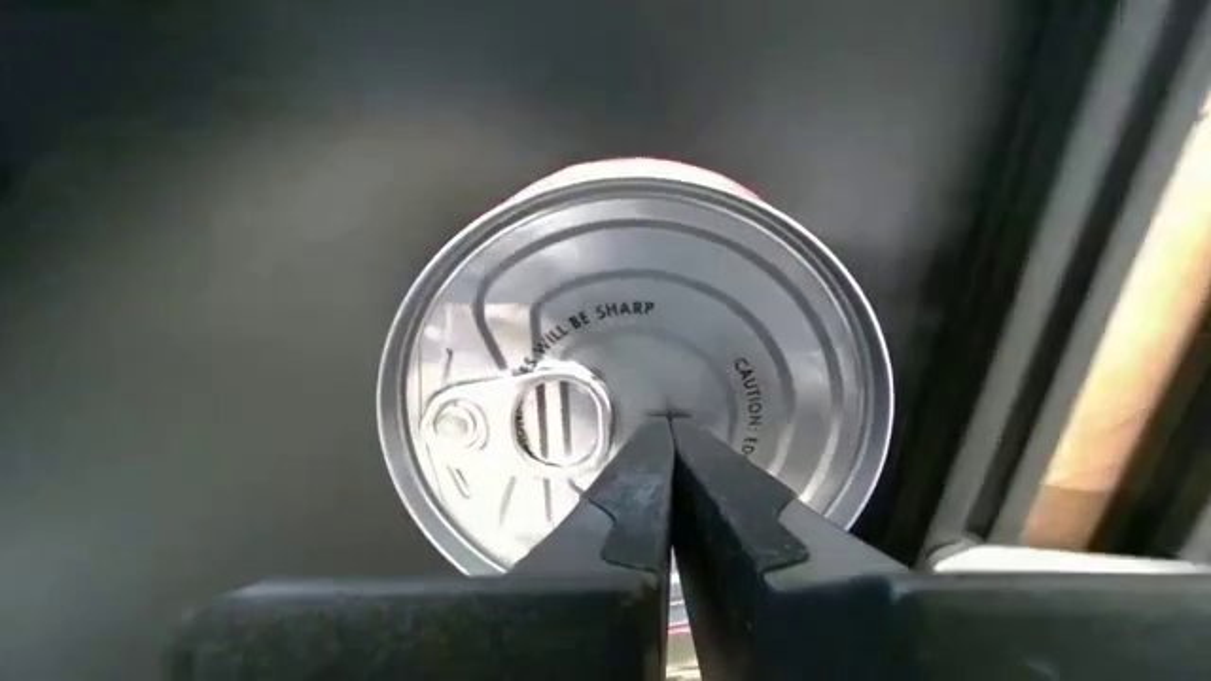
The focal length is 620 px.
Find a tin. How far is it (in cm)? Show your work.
Position in the image: (632, 299)
Opposite edges: (379, 389), (876, 322)
Size in pixels = √((876 - 379)² + (389 - 322)²) = 501 px
Physical size ≈ 9.4 cm
Distance = focal length × physical size / size in pixels = 620 × 9.4 / 501 = 11.6 cm
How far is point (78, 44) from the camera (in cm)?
10.7
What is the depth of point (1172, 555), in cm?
12.8
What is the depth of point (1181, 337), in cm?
12.0
